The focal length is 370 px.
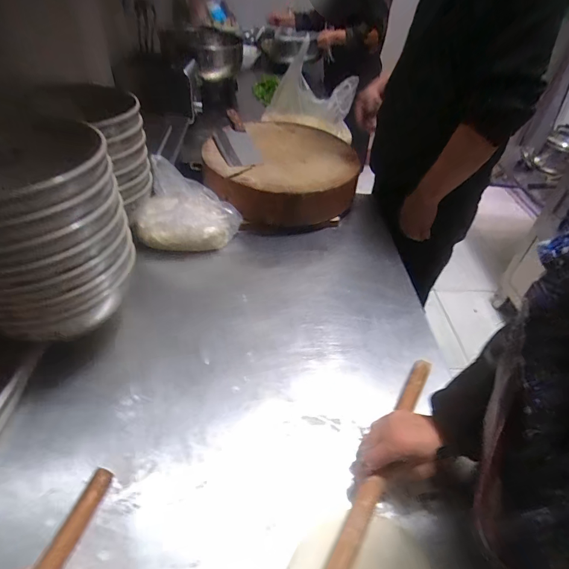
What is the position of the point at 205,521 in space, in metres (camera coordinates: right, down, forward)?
(-0.096, 0.290, 0.457)

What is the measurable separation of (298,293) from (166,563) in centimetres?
47.2

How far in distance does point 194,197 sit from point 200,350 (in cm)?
35.9

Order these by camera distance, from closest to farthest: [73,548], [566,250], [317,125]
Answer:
[566,250], [73,548], [317,125]

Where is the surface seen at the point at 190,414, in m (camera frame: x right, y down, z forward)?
(-0.139, 0.191, 0.547)

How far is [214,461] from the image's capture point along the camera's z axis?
50.4 centimetres

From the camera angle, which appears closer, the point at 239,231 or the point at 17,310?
the point at 17,310

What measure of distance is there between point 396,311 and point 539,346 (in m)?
0.552

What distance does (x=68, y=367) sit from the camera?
0.580 metres

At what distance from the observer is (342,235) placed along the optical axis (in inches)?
36.01

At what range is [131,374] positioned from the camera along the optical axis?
590mm

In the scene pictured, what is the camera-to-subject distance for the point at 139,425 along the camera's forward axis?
1.729 ft

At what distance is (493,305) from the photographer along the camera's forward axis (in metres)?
1.823

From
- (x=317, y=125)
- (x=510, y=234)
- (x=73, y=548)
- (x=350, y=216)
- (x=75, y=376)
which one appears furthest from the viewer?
(x=510, y=234)

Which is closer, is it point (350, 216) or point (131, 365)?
point (131, 365)

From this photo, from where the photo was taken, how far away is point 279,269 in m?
0.801

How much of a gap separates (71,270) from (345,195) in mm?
653

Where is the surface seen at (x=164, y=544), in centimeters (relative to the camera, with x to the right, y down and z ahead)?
(-14.0, 30.4, 43.5)

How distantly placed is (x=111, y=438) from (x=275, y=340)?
28.9cm

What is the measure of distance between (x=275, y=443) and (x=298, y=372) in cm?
12.0

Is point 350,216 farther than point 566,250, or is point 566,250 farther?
point 350,216

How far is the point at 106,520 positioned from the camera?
43.9cm

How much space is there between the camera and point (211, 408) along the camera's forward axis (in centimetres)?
55.9
